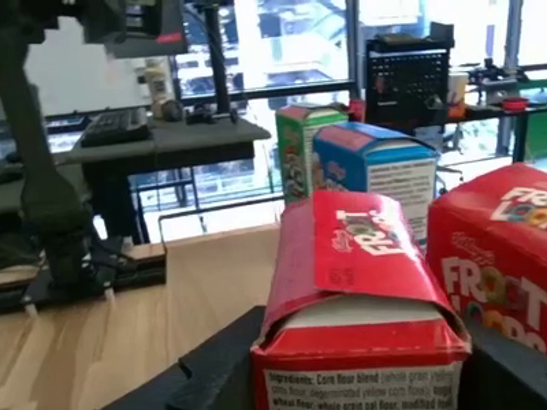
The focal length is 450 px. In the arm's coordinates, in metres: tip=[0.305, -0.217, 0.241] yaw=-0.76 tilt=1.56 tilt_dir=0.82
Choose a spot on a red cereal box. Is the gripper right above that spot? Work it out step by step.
Red cereal box: pixel (358, 328)
Going straight down, the gripper lands at: (356, 322)
Gap right in the picture ≈ -0.001 m
Gap up in the picture ≈ -0.025 m
Picture right, in the arm's axes = (cos(yaw), sin(yaw)) = (cos(-0.76), sin(-0.76)) = (0.725, -0.689)
Picture up, in the arm's axes = (-sin(yaw), cos(yaw)) = (0.689, 0.725)
Move = gap right × picture right + gap up × picture up = -0.001 × (0.725, -0.689) + (-0.025) × (0.689, 0.725) = (-0.018, -0.017) m
Goal = tip + move = (0.305, -0.217) + (-0.018, -0.017) = (0.287, -0.234) m
Distance to move = √((-0.018)² + (-0.017)²) = 0.025 m
Lined up (within 0.02 m)? 0.025 ≥ 0.02, so no
